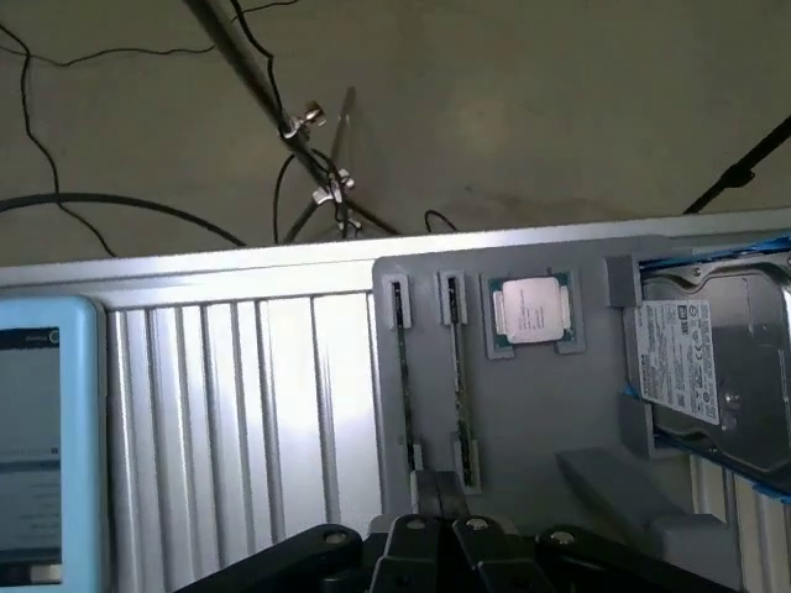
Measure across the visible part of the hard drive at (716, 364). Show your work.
True size: about 10.2 cm
Opposite edges: (716, 261), (716, 461)
Size in the image = 461 - 261 = 200 px
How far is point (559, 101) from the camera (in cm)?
119.1
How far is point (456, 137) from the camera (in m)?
1.19
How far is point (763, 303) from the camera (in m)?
0.20
